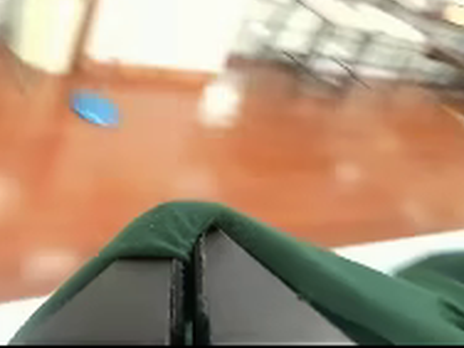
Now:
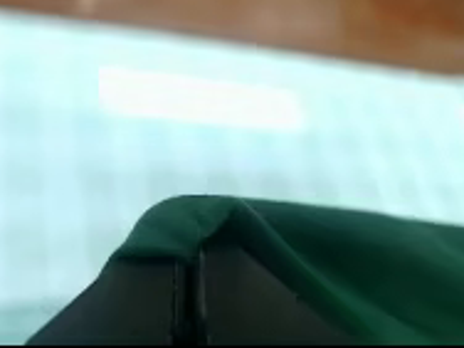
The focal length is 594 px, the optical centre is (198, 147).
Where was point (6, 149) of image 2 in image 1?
out of view
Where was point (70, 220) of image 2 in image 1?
out of view
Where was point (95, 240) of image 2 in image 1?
out of view
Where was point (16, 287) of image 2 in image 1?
out of view
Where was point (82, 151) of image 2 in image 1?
out of view
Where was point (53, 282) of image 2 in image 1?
out of view
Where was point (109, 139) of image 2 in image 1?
out of view
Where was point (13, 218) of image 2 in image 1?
out of view
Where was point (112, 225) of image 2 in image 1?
out of view
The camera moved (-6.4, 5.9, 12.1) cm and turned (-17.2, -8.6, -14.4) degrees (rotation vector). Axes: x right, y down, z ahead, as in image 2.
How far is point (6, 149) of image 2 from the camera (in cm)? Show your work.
In image 1: out of view, so can't triangulate
Depth by eye ≈ 61.5 cm
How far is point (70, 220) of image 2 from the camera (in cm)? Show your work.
In image 1: out of view, so can't triangulate
Depth by eye ≈ 59.9 cm
